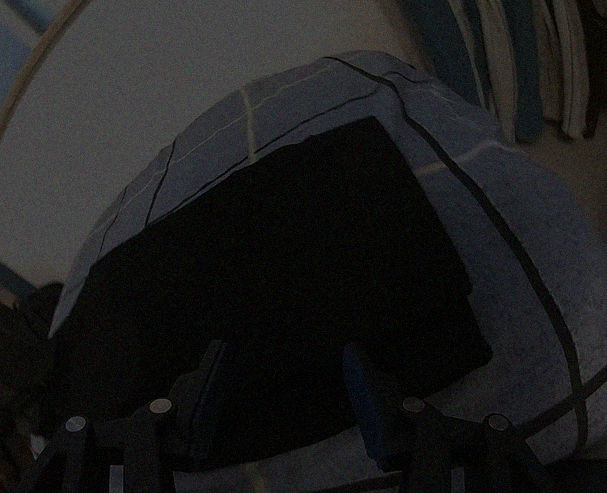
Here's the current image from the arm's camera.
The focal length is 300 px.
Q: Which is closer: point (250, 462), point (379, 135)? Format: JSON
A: {"result": "point (250, 462)"}
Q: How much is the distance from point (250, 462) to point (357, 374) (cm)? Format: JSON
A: {"result_cm": 8.6}
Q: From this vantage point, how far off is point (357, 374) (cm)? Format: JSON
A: {"result_cm": 9.3}
